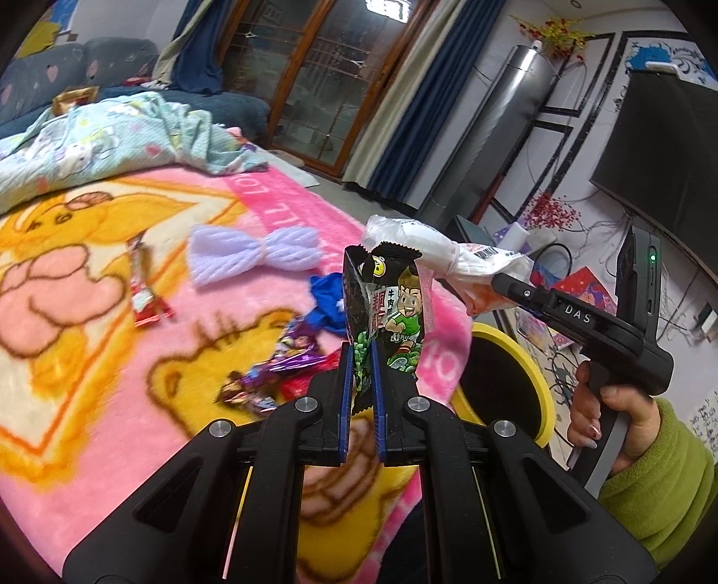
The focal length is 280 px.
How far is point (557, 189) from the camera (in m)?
1.20
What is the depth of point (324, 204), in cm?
48.4
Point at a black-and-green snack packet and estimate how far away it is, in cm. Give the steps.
Pixel: (382, 290)
Opposite edges: (347, 328), (423, 325)
Span in pixels = sqrt((423 - 347)^2 + (328 - 325)^2) = 76 px
True span: about 3.9 cm
Distance from the camera = focal length * true span / span in pixels = 280 * 3.9 / 76 = 14.4 cm
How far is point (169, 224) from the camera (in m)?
0.28
